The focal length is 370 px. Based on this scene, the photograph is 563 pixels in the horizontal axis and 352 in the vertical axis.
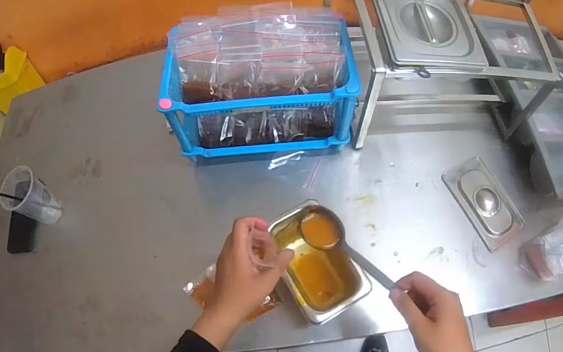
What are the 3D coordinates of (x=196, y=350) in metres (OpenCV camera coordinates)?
(-0.103, 0.203, 0.396)

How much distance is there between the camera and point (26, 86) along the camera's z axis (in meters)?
1.684

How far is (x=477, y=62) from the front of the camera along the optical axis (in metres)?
0.499

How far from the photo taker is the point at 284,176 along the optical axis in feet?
2.272

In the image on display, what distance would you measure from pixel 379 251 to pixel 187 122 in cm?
42.4

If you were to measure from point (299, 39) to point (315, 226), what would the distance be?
350 mm

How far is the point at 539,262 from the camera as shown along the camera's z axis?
56.0 cm

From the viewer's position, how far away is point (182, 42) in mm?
585

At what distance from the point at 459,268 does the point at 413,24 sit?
429mm

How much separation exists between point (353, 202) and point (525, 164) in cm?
40.5

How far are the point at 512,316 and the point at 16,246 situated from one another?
150.2cm

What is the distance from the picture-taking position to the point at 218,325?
1.333ft

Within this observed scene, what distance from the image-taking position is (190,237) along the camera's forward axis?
2.133ft

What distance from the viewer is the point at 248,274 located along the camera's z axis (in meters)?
0.421

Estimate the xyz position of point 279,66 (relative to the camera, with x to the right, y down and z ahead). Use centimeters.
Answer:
(-0.4, -17.9, 58.3)

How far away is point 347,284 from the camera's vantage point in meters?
0.595

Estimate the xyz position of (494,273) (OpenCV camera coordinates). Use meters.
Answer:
(0.399, 0.168, 0.594)

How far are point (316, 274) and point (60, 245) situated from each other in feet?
1.692
